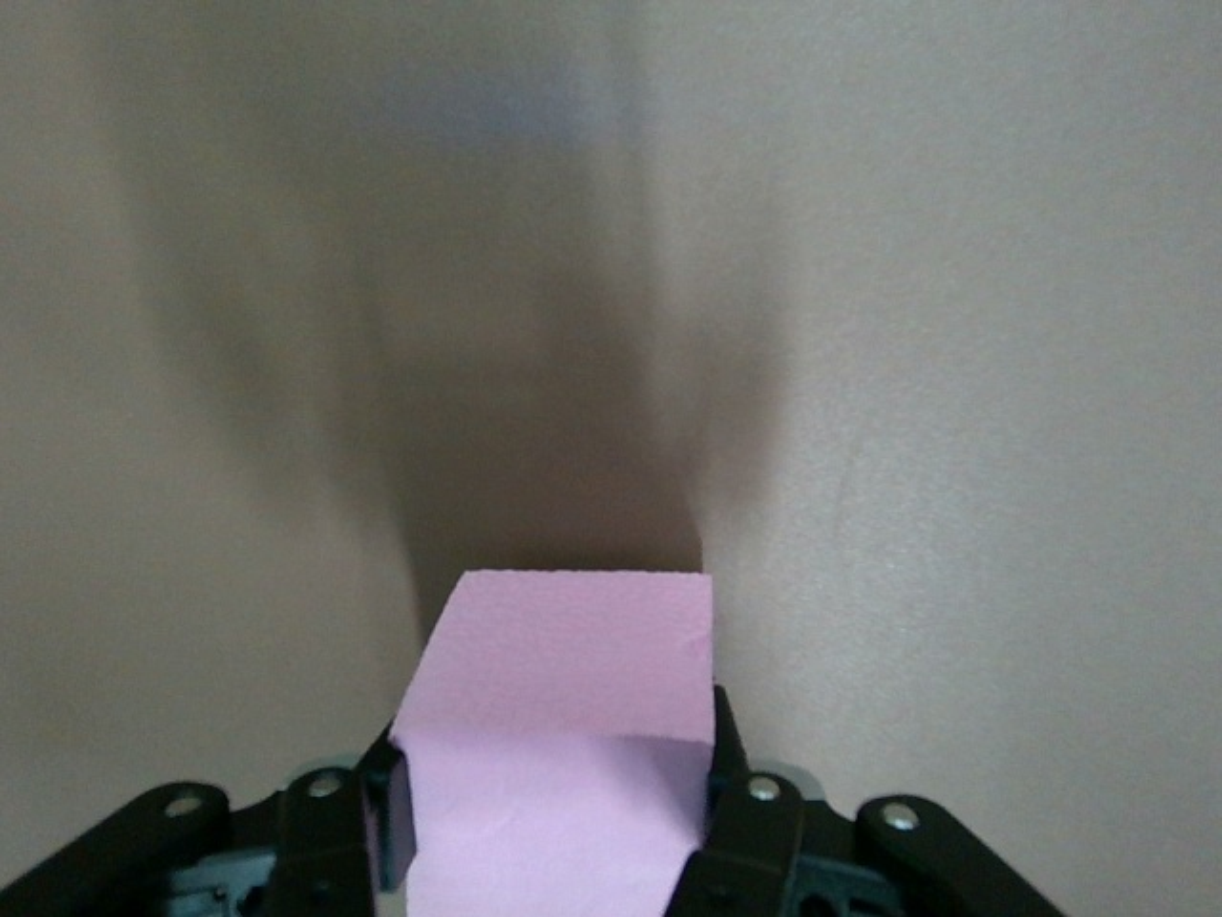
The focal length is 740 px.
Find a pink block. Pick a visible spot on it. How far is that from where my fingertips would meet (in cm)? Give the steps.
Where the fingertips would meet: at (570, 746), depth ~ 16.4 cm
Pink block: at (554, 730), depth ~ 11.7 cm
Forward = object depth - fingertip depth = 11.7 - 16.4 = -4.7 cm
Right of the fingertips ~ 0.0 cm
Down from the fingertips ~ -2.0 cm
Straight-line distance = sqrt(forward**2 + right**2 + down**2) = sqrt((-4.7)**2 + 0.0**2 + (-2.0)**2) = 5.1 cm
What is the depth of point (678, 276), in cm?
15.8
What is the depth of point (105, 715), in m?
0.212
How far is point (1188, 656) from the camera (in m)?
0.173
